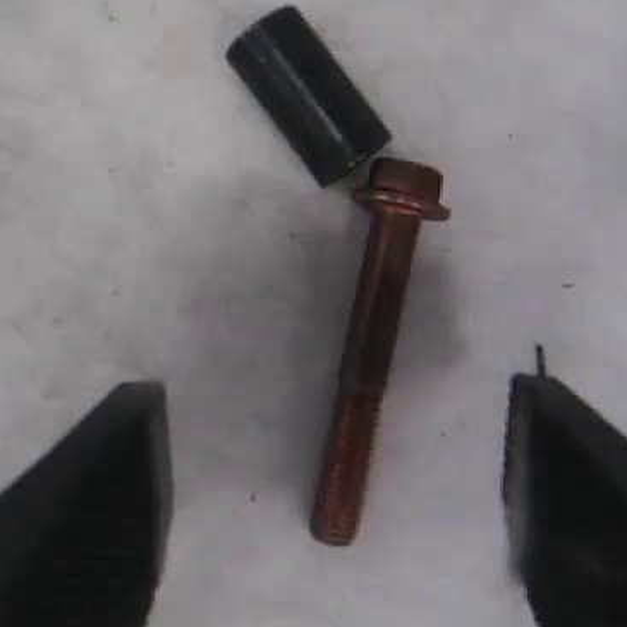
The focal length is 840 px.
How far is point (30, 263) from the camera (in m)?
0.161
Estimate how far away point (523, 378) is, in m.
0.114
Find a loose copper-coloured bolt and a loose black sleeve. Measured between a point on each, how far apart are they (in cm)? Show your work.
Loose copper-coloured bolt: pixel (371, 349), depth ≈ 16.3 cm
Loose black sleeve: pixel (310, 95), depth ≈ 16.1 cm
Difference across the image ≈ 5.0 cm
Depth difference = 16.3 - 16.1 = 0.2 cm
Straight-line distance = √(difference across the image² + depth difference²) = √(5.0² + 0.2²) = 5.0 cm
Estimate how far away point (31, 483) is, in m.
0.088
